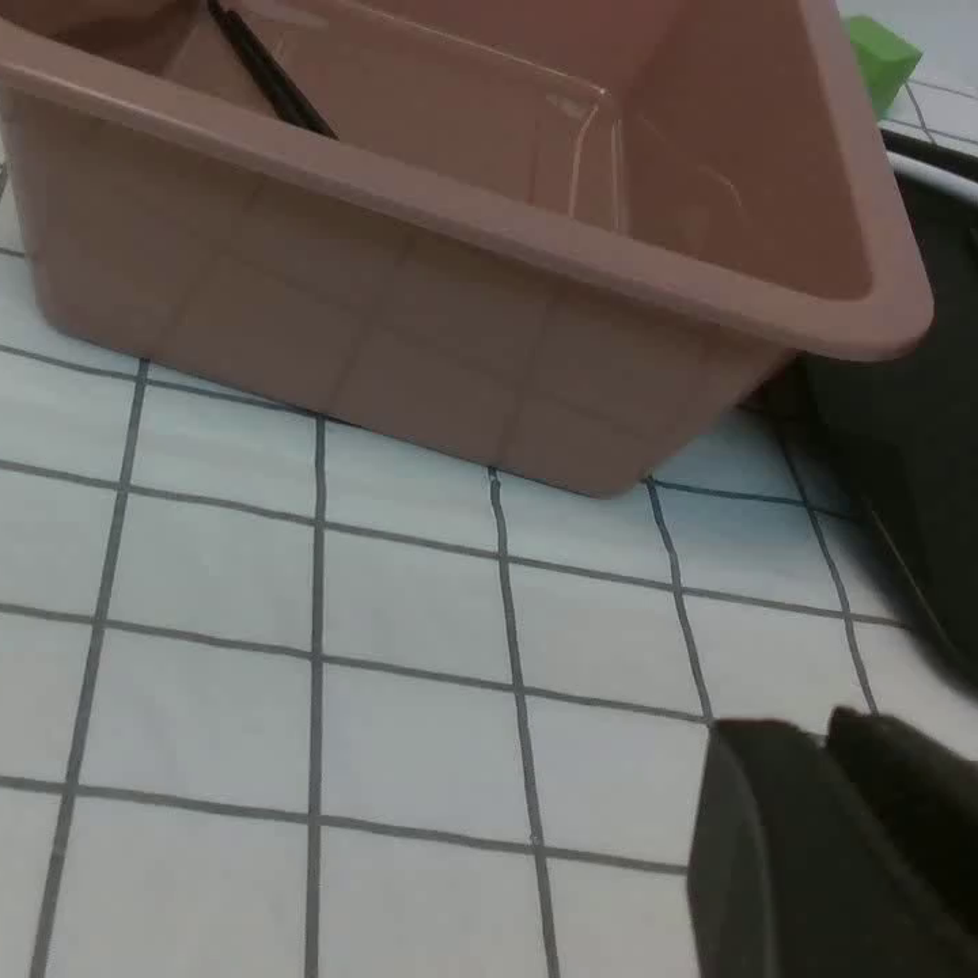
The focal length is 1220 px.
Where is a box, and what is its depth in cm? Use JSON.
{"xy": [412, 313], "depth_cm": 27.6}
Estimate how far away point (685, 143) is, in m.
0.411
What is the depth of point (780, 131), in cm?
34.6
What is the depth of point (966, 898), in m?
0.090
